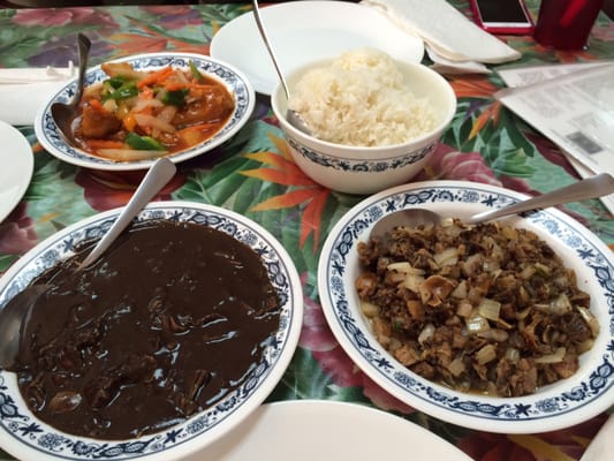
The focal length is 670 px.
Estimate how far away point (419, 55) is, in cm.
88.6
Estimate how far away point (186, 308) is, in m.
0.563
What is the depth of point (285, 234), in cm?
67.1
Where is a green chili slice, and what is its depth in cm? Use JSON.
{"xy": [143, 143], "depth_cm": 71.7}
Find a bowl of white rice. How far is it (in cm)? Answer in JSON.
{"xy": [365, 120], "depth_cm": 67.1}
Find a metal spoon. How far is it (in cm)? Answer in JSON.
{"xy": [71, 106], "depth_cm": 76.9}
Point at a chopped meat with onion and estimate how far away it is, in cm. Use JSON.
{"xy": [476, 307], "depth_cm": 55.6}
